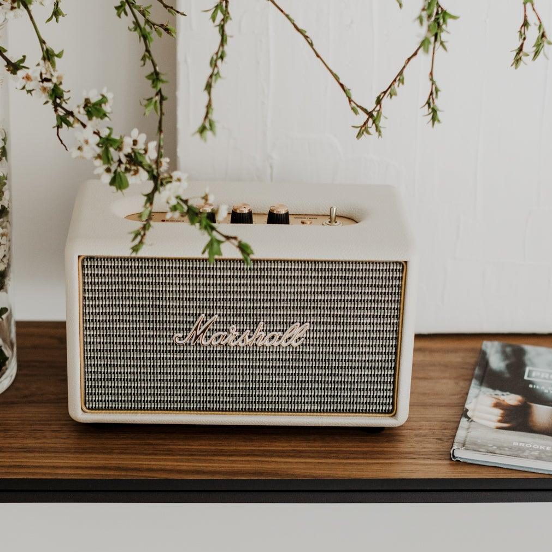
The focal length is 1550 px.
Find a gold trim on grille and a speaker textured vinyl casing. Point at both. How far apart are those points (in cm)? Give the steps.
Gold trim on grille: pixel (230, 412), depth ~ 119.0 cm
Speaker textured vinyl casing: pixel (242, 313), depth ~ 115.6 cm
Gap in the image plane ~ 7.6 cm
Depth gap = 119.0 - 115.6 = 3.4 cm
Distance = sqrt(gap in the image plane**2 + depth gap**2) = sqrt(7.6**2 + 3.4**2) = 8.3 cm
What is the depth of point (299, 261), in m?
1.142
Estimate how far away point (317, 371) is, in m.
1.178
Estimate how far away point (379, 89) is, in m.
1.293
